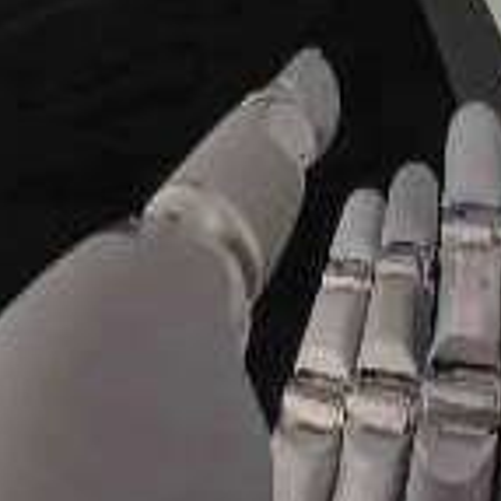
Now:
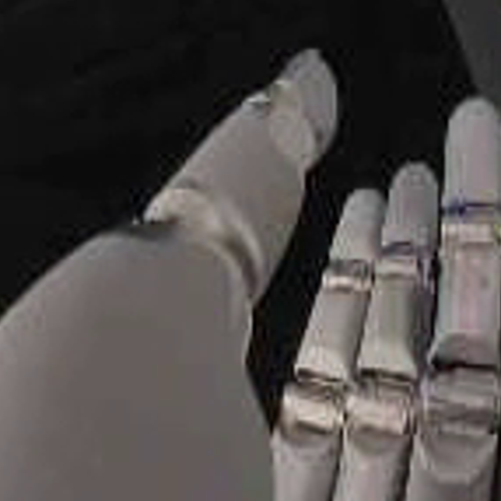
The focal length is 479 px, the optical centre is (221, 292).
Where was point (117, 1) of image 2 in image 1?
[118, 20]
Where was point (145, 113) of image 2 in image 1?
[144, 130]
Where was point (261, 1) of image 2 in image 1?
[258, 27]
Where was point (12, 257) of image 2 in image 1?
[10, 265]
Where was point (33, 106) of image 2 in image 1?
[33, 118]
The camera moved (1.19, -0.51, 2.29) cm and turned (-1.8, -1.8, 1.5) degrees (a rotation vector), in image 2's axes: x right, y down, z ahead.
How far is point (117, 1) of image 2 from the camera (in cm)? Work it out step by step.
In image 1: (118, 20)
Lens distortion: too large to triangulate
Depth ≈ 78.1 cm
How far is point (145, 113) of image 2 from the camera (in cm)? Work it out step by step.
In image 1: (144, 130)
Lens distortion: too large to triangulate
Depth ≈ 69.0 cm
